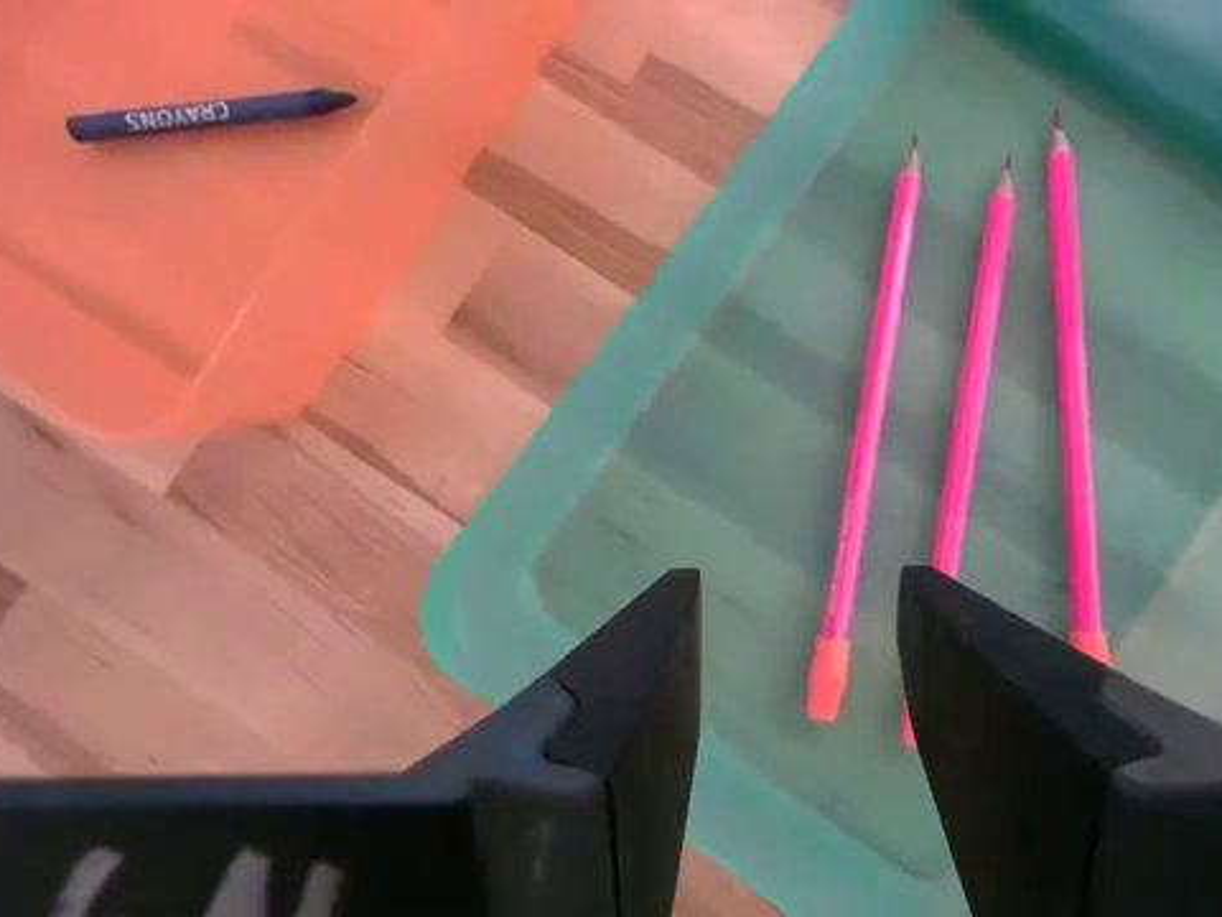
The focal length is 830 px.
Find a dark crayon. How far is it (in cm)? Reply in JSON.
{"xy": [215, 115], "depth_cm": 26.0}
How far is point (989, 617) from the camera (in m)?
0.09
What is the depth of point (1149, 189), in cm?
27.1
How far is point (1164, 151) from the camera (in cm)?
27.0
